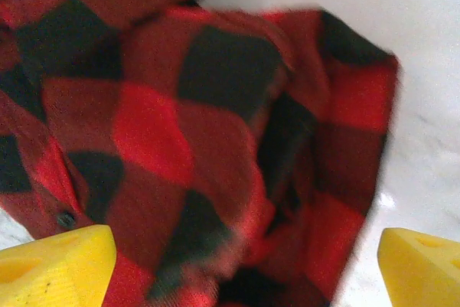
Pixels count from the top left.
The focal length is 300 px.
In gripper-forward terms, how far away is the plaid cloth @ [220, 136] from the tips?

2.6 cm

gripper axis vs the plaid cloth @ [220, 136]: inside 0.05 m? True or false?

true

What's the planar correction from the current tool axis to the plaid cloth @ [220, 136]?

left 1.0 cm; up 2.3 cm

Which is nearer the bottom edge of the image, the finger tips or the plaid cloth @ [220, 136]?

the finger tips

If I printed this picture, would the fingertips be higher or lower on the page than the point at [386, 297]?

higher

